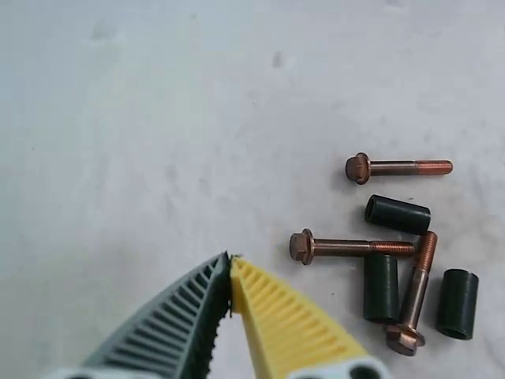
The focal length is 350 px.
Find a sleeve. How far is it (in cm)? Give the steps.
Pixel: (380, 287)
Opposite edges: (381, 254), (381, 323)
Span in pixels = 323 − 254 = 69 px
True span ≈ 3.8 cm
Distance from the camera = focal length × true span ÷ span in pixels = 350 × 3.8 ÷ 69 = 19.3 cm
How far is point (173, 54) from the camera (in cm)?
29.8
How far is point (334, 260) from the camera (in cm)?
22.0
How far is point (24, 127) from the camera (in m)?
0.255
